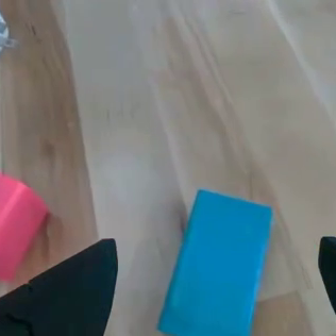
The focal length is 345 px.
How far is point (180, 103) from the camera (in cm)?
19.5
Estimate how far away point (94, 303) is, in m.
0.085
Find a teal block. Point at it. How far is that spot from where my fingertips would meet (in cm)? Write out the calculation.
Where the fingertips would meet: at (226, 249), depth: about 10.9 cm
Teal block: at (217, 270), depth: about 13.6 cm
Forward = object depth - fingertip depth = 13.6 - 10.9 = 2.7 cm
Right of the fingertips: about -0.1 cm
Down from the fingertips: about 1.3 cm
Straight-line distance = sqrt(forward^2 + right^2 + down^2) = sqrt(2.7^2 + (-0.1)^2 + 1.3^2) = 3.0 cm
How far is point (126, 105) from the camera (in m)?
0.195
